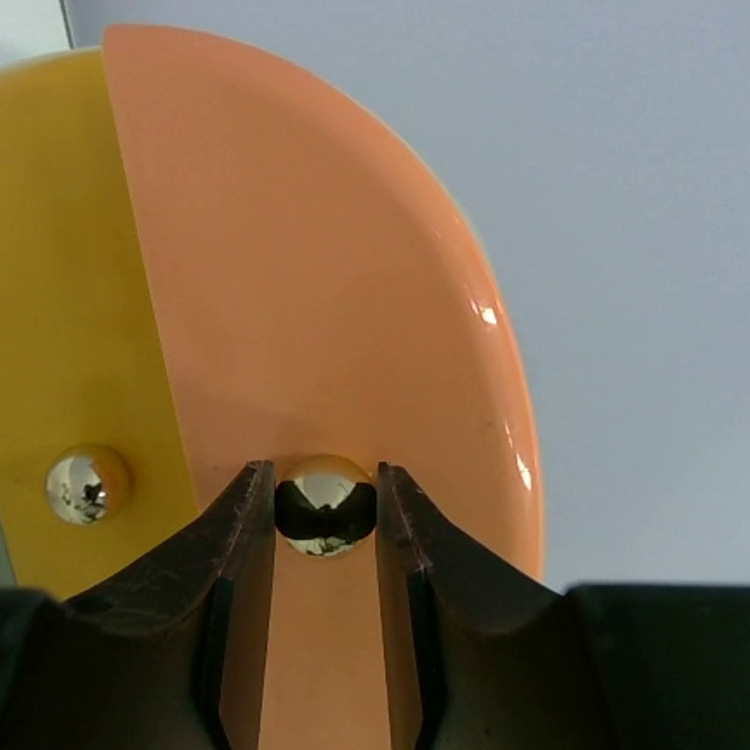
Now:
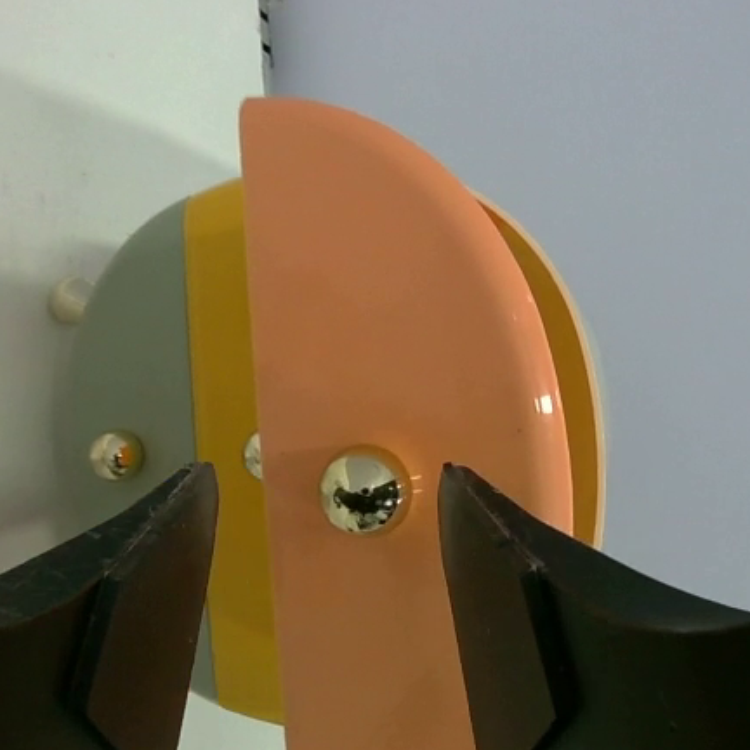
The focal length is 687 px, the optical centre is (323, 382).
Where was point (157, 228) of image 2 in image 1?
out of view
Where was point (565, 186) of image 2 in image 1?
[438, 52]
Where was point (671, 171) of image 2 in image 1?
[556, 29]
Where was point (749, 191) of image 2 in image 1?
[642, 52]
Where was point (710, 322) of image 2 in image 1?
[602, 207]
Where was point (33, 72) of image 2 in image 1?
out of view
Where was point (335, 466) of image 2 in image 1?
moved
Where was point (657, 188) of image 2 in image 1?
[542, 51]
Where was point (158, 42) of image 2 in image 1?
out of view
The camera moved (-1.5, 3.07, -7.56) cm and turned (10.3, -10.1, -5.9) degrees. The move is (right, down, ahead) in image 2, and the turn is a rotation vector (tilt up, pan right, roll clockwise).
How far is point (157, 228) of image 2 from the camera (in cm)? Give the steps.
Same point in image 1: out of view, so can't triangulate
Estimated depth ≈ 29.6 cm
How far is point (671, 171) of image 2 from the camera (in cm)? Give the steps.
Same point in image 1: (556, 29)
Lens distortion: small
Corrected for the turn = (556, 29) rotated by (-10.3, 10.1, 5.9) degrees = (709, 183)
Parallax in x = 709 - 671 = 38 px
Pixels from centre = 709 - 323 = 386 px
Depth = (focal length × move right - pixels from centre × move ahead) / parallax = (687 × (-1.5) - 386 × (-7.56)) / 38 = (-1030.5 - (-2918.16)) / 38 = 1887.66 / 38 = 49.7 cm
